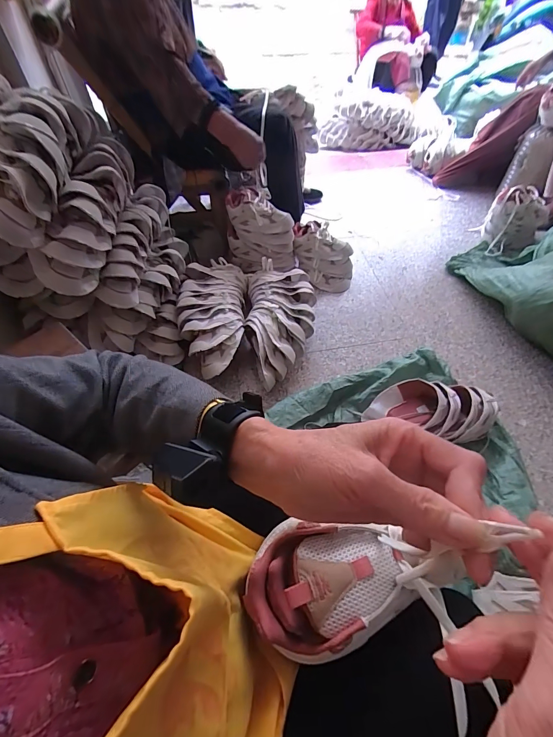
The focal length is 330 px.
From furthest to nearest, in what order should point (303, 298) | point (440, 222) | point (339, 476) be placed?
point (440, 222) > point (303, 298) > point (339, 476)

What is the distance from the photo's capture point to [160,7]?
57.7 cm

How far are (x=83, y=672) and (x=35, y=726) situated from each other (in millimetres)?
31

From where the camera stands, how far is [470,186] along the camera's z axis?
136.5 centimetres

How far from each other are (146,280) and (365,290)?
2.263ft

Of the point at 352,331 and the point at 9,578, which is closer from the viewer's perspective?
the point at 9,578

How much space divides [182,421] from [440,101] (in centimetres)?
211.7

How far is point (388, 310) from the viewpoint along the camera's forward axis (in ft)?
3.511

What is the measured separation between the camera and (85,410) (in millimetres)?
270

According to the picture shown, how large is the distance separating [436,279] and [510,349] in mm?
329

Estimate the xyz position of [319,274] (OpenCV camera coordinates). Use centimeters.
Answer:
(14.1, -31.2, 110.1)

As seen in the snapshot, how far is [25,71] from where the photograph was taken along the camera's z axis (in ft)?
2.565

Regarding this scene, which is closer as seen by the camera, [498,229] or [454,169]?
[498,229]

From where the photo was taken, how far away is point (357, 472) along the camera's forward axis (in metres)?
0.170

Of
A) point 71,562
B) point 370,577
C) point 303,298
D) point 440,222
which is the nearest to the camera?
point 71,562

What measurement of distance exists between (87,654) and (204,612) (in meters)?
0.078

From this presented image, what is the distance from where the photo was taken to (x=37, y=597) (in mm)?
184

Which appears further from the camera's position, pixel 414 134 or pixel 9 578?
pixel 414 134

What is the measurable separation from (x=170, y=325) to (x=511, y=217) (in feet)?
3.655

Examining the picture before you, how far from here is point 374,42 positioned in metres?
1.608

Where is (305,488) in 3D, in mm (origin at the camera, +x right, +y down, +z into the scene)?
(16, 67, 187)

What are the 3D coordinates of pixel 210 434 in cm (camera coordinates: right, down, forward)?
(-4.8, 4.8, 24.1)

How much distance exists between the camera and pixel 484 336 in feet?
3.262
